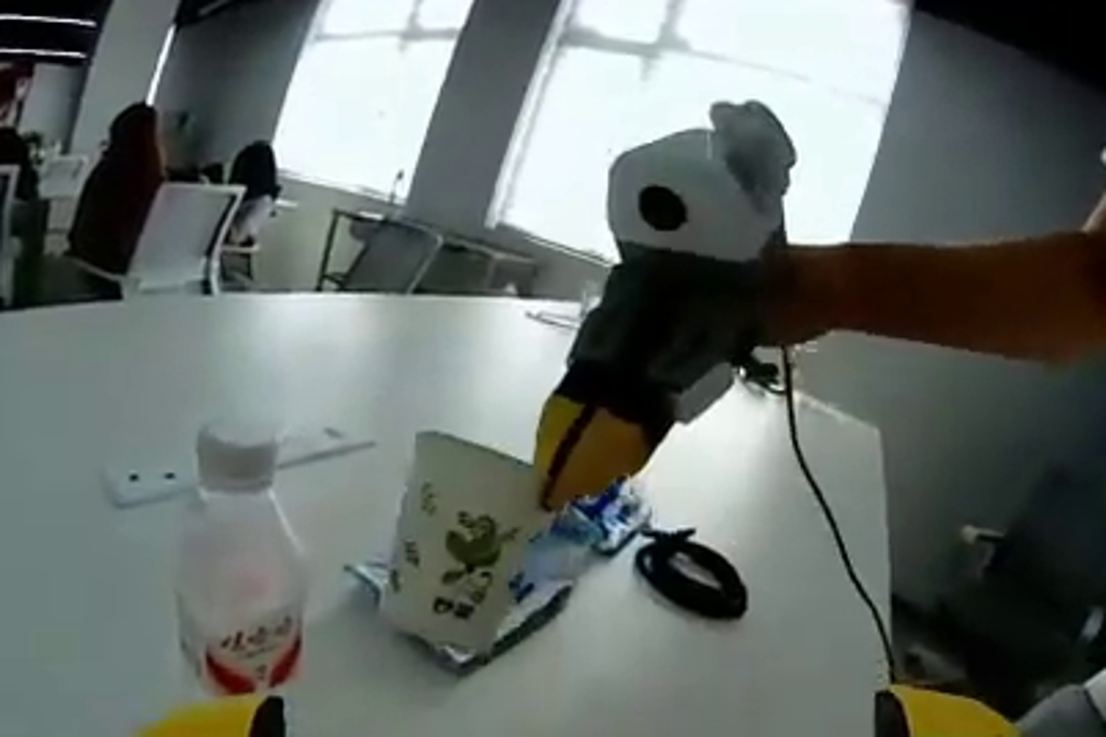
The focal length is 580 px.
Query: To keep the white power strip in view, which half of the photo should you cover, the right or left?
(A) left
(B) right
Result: B
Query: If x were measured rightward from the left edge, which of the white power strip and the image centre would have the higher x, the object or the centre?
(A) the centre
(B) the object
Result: A
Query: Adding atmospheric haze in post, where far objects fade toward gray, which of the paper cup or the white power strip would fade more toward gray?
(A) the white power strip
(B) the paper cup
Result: A
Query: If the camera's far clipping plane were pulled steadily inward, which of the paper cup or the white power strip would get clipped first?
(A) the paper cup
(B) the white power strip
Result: B
